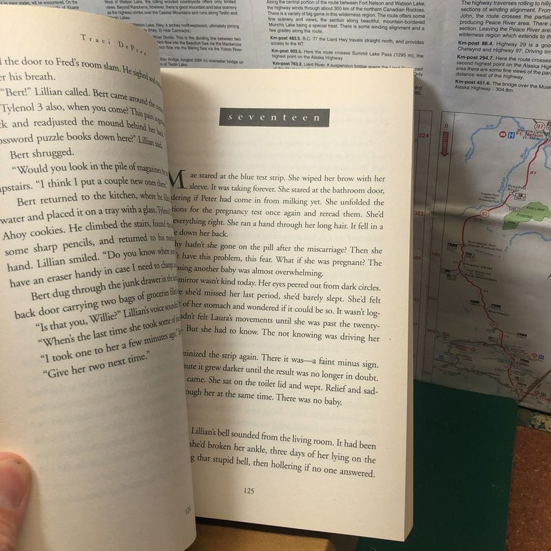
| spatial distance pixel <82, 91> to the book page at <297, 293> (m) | 0.12 |
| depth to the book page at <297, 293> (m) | 0.33 |
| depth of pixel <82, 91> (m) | 0.29 |
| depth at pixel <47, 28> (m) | 0.28 |
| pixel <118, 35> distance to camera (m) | 0.30 |
